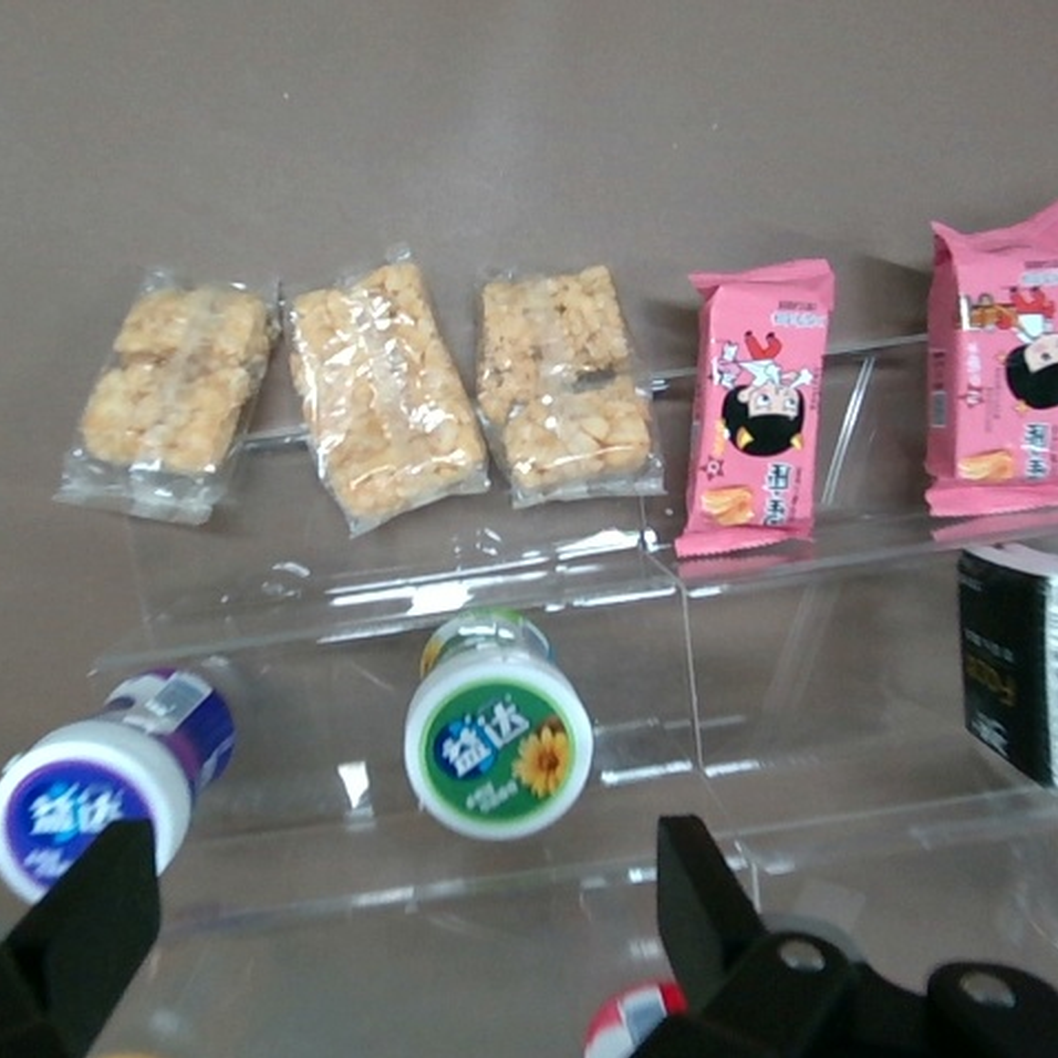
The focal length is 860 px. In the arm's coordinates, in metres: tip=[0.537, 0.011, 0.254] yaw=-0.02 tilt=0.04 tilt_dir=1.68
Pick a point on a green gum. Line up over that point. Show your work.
Green gum: at (501, 740)
Going straight down, the gripper lands at: (438, 685)
Error right in the image ≈ 0.018 m
Error up in the image ≈ -0.017 m
Image right, in the arm's axes = (cos(yaw), sin(yaw)) = (cos(-0.02), sin(-0.02)) = (1.000, -0.020)
Image up, in the arm's axes = (-sin(yaw), cos(yaw)) = (0.020, 1.000)
Move = error right · image right + error up · image up = 0.018 · (1.000, -0.020) + (-0.017) · (0.020, 1.000) = (0.018, -0.017) m
Goal = tip + move = (0.537, 0.011) + (0.018, -0.017) = (0.555, -0.006) m
Length of the move = √(0.018² + (-0.017)²) = 0.025 m
Lined up already (within 0.02 m)? 0.025 ≥ 0.02, so no
